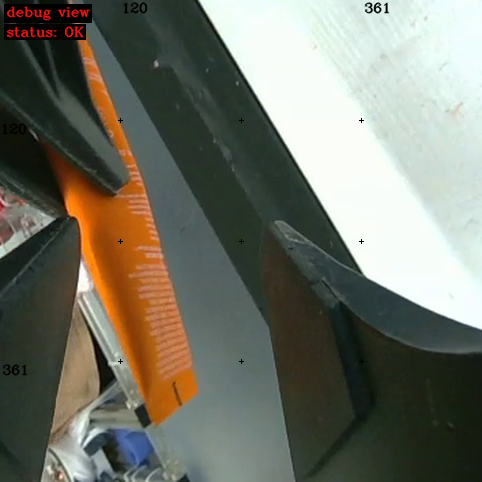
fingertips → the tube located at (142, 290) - 2 centimetres
